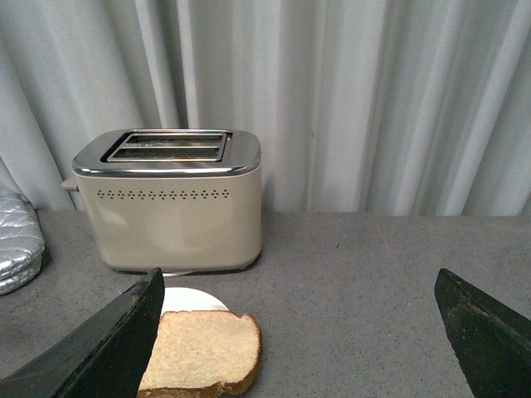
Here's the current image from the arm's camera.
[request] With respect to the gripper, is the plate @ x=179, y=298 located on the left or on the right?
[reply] left
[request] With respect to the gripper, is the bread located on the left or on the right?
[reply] left
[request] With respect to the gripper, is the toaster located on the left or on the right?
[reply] left
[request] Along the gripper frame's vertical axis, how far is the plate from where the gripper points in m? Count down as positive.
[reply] 0.269
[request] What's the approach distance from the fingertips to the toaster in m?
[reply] 0.296
